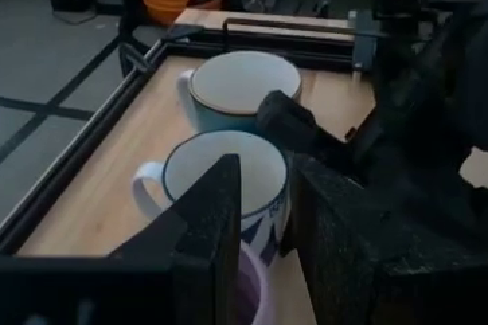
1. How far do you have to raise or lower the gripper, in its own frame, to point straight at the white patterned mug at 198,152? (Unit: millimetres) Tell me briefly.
Go 82 mm down.
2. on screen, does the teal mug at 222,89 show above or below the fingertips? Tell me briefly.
The teal mug at 222,89 appears above the fingertips in the 2D image.
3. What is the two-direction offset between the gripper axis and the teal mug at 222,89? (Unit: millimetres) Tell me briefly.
It's 20 mm to the left and 54 mm down.
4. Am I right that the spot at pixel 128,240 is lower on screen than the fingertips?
Yes.
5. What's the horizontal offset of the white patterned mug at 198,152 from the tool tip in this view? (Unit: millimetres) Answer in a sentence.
In the left-right direction, the white patterned mug at 198,152 is displaced from the claw by 35 mm to the left.
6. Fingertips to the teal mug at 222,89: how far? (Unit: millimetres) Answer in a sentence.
The teal mug at 222,89 lies roughly 243 mm from the fingertips.
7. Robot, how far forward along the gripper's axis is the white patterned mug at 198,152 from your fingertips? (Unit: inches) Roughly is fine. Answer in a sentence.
The white patterned mug at 198,152 lies ahead of the gripper tips, along the gripper axis, by 7 in.
